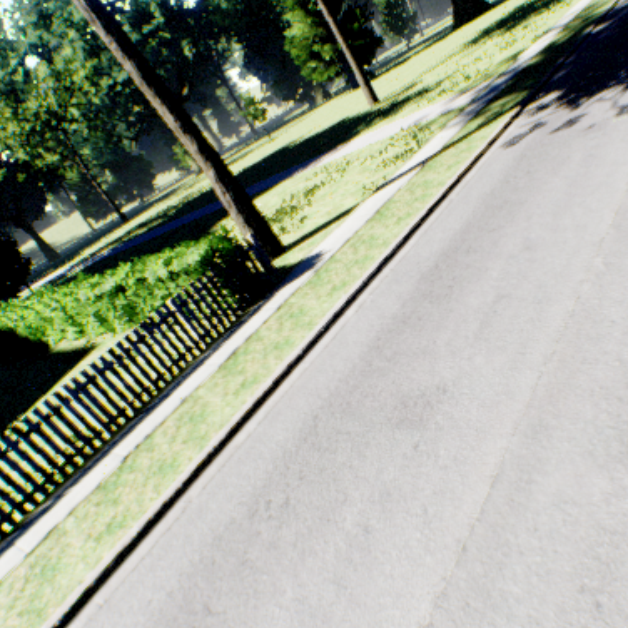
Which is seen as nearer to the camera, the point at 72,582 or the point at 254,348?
the point at 72,582

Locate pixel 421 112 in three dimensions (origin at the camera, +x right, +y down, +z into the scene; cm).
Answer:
(495, -908, 2382)

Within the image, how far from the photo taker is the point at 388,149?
20509 millimetres

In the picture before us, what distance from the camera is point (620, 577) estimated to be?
3169 millimetres

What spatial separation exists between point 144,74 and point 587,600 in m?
14.1

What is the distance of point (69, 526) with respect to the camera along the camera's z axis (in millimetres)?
8129

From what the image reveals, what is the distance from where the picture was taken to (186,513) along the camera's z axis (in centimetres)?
689

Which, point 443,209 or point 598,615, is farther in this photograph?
point 443,209

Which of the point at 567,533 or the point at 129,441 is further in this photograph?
the point at 129,441

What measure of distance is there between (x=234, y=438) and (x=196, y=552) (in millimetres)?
1937

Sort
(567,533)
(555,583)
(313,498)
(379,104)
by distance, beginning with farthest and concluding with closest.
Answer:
(379,104) > (313,498) > (567,533) > (555,583)

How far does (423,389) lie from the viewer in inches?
242

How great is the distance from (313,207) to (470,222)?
9.57m

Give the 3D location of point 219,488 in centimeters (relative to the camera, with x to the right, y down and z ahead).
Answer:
(-114, 220, 693)

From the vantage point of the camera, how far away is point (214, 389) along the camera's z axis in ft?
30.9

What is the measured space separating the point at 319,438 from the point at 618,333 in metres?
3.62

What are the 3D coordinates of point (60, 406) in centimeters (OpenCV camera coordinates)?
(-427, 161, 1000)

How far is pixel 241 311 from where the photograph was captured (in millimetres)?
12407

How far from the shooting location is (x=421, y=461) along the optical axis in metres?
5.16

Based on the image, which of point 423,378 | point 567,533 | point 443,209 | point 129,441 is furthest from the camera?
point 443,209

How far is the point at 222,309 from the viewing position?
12.1m

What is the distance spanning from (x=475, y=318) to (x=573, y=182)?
3734 mm

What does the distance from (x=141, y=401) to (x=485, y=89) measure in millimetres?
16867
